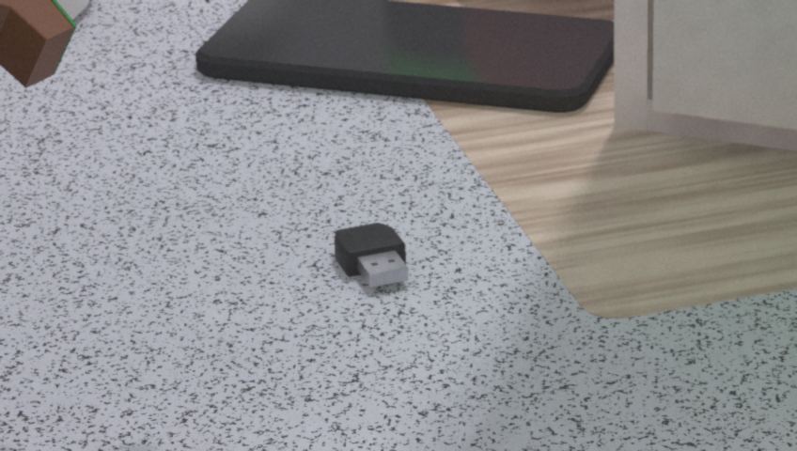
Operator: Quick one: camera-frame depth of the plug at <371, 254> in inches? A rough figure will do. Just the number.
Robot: 30
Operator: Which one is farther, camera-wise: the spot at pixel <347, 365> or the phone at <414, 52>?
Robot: phone at <414, 52>
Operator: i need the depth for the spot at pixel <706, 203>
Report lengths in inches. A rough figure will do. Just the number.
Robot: 31
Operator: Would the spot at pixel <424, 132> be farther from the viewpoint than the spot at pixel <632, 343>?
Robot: yep
